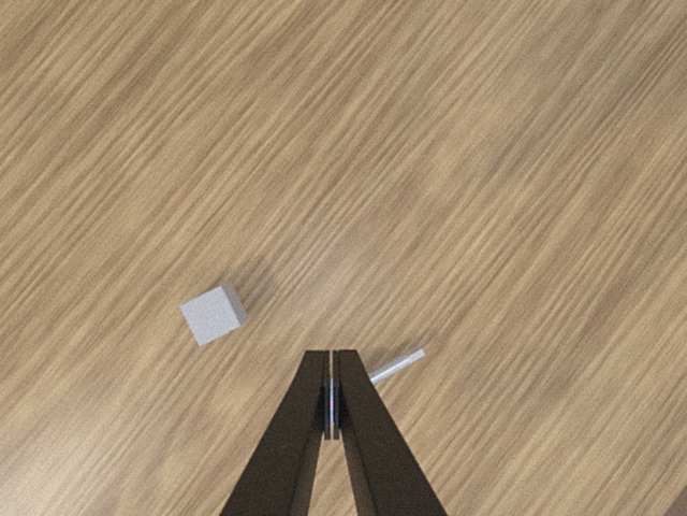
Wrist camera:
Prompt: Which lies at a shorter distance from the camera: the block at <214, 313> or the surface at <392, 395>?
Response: The block at <214, 313>.

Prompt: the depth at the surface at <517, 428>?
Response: Approximately 24.7 centimeters.

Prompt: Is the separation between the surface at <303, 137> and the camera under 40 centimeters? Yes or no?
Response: Yes.

